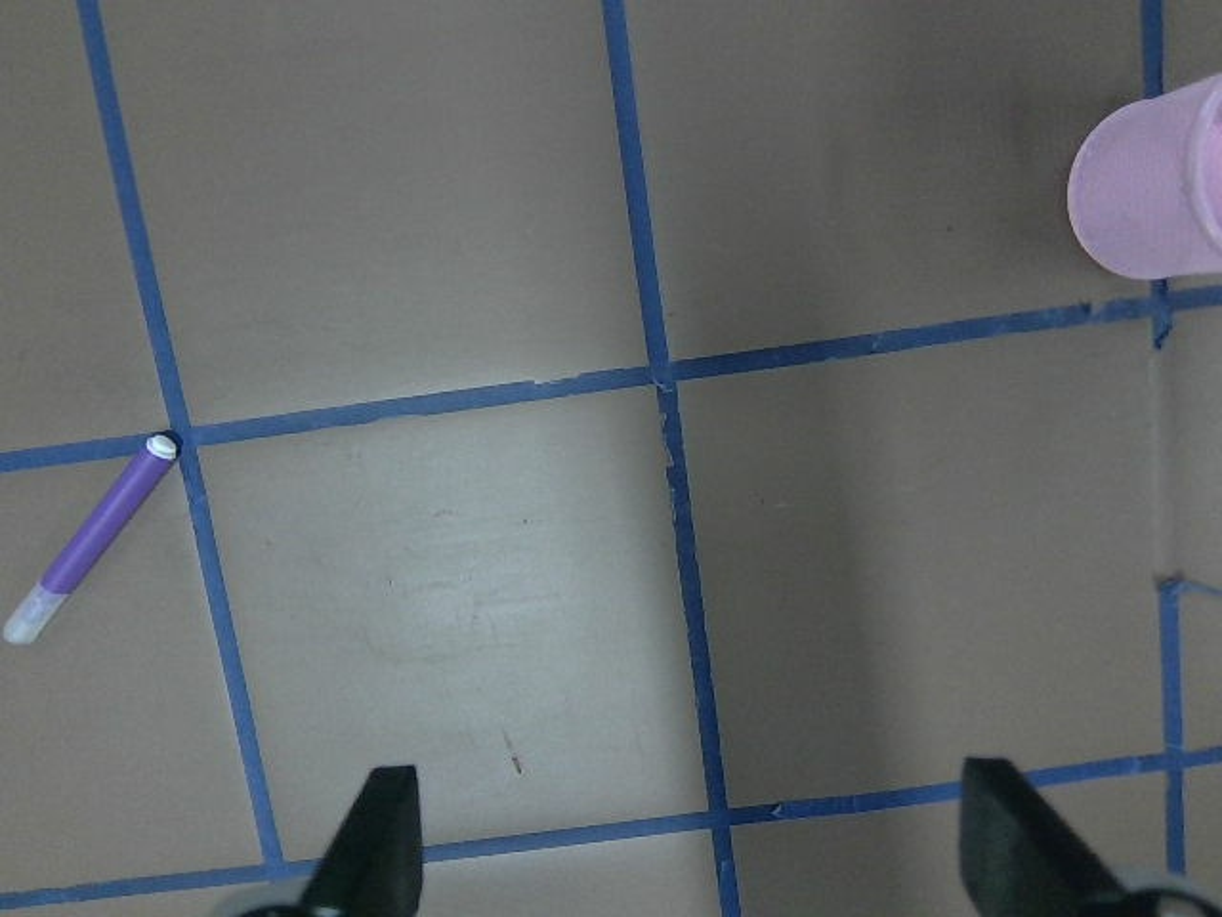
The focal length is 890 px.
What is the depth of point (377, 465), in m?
0.441
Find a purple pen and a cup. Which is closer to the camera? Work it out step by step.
Purple pen: pixel (96, 543), depth ≈ 43.8 cm
Cup: pixel (1156, 184), depth ≈ 34.6 cm
Compare the depths: 34.6 < 43.8
Closer: cup
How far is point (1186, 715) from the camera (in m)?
0.459
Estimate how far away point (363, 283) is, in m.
0.426
